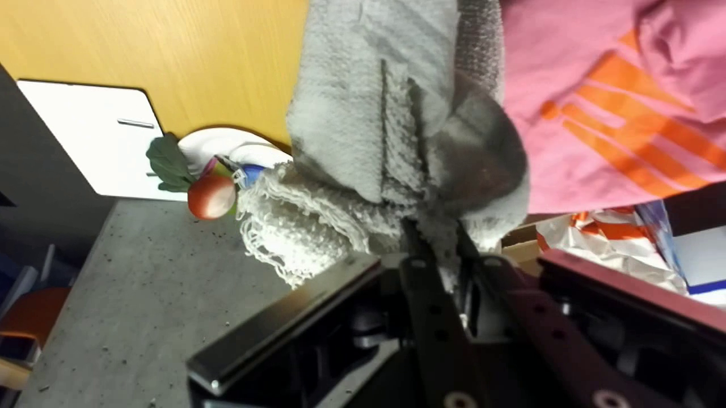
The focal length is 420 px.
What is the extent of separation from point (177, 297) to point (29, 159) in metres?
1.928

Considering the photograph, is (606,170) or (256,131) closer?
(606,170)

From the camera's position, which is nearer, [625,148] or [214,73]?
[625,148]

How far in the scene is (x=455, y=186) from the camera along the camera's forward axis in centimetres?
16.3

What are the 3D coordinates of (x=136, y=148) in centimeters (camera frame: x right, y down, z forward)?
(-41.7, -10.4, 77.1)

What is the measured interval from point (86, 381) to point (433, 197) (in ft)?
2.535

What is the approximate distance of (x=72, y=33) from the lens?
58.0cm

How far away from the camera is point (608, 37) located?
228 mm

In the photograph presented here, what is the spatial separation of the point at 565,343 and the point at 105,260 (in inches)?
36.23

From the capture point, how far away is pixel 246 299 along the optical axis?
76.3cm

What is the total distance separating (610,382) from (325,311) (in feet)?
0.199

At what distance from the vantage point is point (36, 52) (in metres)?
0.611

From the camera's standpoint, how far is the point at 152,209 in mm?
890

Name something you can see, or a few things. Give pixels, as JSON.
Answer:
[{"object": "cloth", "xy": [351, 107]}]

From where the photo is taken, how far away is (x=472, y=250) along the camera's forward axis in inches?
5.45

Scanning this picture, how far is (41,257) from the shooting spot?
303.5 cm

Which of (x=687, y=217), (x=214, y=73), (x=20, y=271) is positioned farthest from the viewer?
(x=20, y=271)

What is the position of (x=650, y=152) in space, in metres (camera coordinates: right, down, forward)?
(0.175, -0.032, 0.254)
